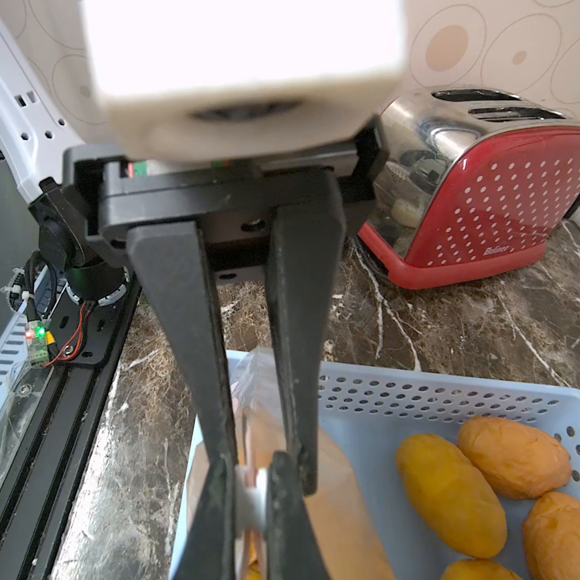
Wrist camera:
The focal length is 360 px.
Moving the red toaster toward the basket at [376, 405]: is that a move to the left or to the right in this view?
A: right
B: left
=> B
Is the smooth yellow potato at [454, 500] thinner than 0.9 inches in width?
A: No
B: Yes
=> A
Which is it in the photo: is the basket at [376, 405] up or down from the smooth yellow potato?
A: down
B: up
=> B
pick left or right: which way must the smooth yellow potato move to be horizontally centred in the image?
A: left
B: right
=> A
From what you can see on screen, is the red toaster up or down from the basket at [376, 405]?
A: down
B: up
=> B
